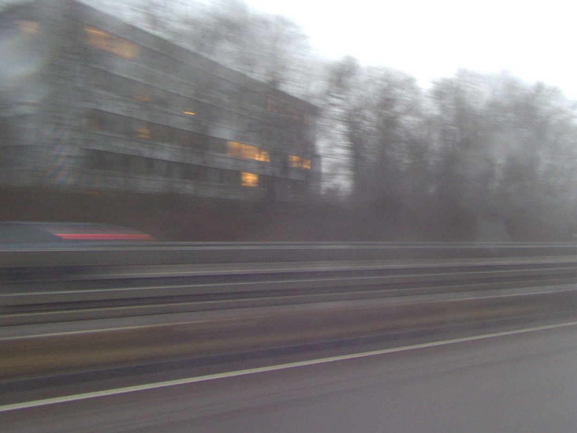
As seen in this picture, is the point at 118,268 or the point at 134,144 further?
the point at 134,144

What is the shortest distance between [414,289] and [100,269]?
4409mm

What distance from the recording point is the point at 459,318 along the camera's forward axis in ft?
22.6

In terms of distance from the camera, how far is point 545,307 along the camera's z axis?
25.7ft

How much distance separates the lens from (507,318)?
7234 millimetres

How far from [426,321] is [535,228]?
32.1 metres

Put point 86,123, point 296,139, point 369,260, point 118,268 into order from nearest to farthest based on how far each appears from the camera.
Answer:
1. point 118,268
2. point 369,260
3. point 86,123
4. point 296,139

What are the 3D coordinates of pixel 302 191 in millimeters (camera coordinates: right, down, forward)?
(943, -1627, 30693)

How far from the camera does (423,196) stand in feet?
92.6

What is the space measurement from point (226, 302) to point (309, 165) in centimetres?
2522

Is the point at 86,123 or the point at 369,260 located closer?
the point at 369,260

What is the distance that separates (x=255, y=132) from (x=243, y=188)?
5013mm

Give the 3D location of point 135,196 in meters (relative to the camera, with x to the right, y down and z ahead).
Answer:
(-7.97, -1.01, 25.13)

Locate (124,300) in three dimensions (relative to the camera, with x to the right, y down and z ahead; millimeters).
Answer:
(-1811, 904, 5309)

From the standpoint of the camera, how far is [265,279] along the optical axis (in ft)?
21.3

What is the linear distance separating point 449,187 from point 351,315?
2548 cm

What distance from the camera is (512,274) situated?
802cm

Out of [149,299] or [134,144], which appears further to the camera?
[134,144]

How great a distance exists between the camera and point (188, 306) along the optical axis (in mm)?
5589

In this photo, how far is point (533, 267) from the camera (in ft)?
27.1

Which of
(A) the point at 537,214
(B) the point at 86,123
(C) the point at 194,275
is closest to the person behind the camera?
(C) the point at 194,275

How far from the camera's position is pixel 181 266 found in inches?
234

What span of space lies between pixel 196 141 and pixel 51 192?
7.53 metres
